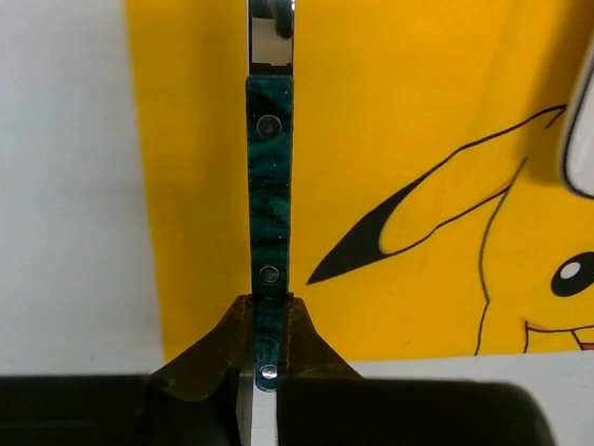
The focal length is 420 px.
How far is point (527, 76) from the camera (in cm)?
16.4
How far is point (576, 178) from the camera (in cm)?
16.3
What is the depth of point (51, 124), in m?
0.157
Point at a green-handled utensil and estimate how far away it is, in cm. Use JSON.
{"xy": [270, 181], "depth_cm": 11.4}
